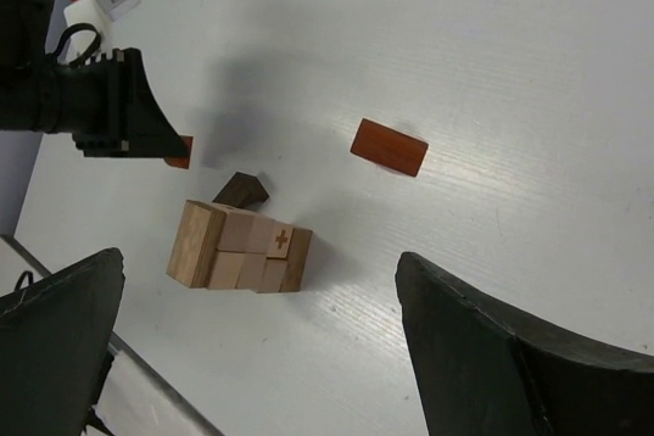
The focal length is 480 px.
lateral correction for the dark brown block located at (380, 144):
right
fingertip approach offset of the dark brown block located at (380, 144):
20.2 cm
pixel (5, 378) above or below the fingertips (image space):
below
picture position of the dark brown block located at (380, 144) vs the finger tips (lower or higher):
higher
